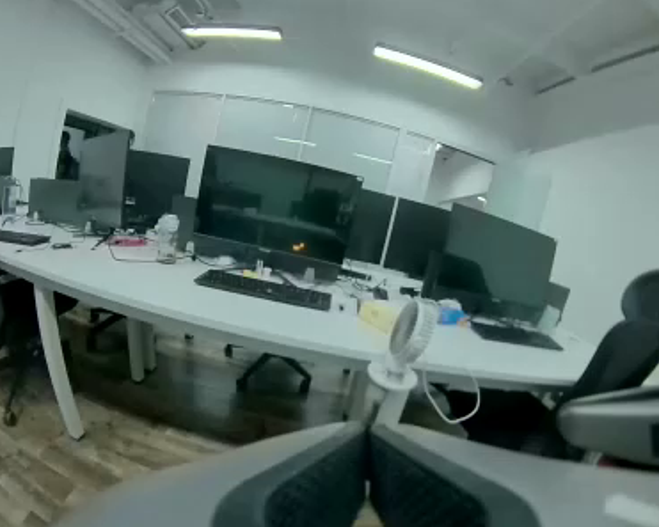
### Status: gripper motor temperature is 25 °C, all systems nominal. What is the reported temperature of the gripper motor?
The reported gripper motor temperature is 25 °C.

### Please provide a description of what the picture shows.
The picture shows a wide-angle view of an office with white desks holding several dark monitors, keyboards and assorted small items, with a gripper visible in the foreground.

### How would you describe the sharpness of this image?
Soft and slightly blurry.

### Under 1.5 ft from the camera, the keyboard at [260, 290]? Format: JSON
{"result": false}

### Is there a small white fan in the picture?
Yes, there is a small white fan in the picture.

